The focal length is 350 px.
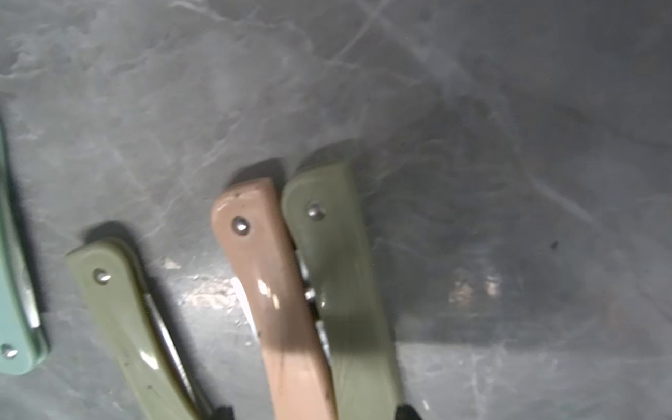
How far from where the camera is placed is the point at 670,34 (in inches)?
3.60

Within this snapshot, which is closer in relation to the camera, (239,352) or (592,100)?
(592,100)

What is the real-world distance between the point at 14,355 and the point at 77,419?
0.128 ft

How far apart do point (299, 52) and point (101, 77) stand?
0.205 ft

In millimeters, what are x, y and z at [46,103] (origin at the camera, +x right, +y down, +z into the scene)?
(-95, -32, 106)

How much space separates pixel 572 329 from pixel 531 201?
0.041m

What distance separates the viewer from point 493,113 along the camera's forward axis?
98mm

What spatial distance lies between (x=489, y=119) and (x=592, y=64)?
0.99 inches

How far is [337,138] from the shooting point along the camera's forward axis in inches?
4.04

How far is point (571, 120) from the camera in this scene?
0.097 meters

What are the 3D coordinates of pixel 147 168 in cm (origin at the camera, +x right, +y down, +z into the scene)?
(-6.2, -1.3, 10.9)

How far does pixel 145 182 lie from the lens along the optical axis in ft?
0.362

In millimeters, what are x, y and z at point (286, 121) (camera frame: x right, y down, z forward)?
(-15, -24, 102)

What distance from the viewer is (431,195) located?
0.343 feet

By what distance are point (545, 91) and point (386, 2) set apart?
0.046 metres

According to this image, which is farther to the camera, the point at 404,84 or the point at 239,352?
the point at 239,352

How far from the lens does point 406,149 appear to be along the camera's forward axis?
102mm

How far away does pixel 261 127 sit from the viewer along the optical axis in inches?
4.07

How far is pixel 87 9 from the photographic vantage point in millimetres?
98

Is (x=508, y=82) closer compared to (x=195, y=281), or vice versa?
(x=508, y=82)

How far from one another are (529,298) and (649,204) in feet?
0.122
